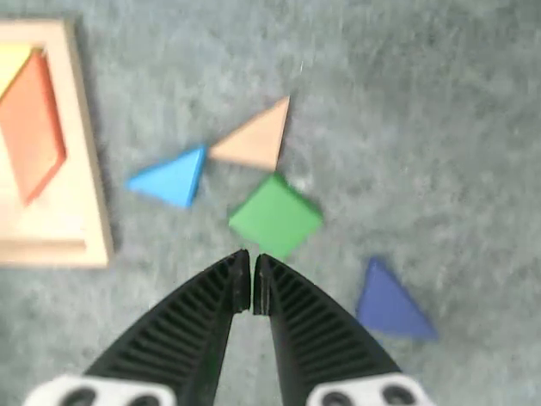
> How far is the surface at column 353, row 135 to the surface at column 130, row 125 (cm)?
Around 10.8 cm
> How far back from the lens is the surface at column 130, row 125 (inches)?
Around 7.5 in
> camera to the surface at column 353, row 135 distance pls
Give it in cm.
Around 18.5 cm
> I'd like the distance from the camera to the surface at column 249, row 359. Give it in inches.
Around 9.4 in
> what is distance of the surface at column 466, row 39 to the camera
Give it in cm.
Around 16.8 cm
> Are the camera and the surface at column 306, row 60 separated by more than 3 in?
Yes
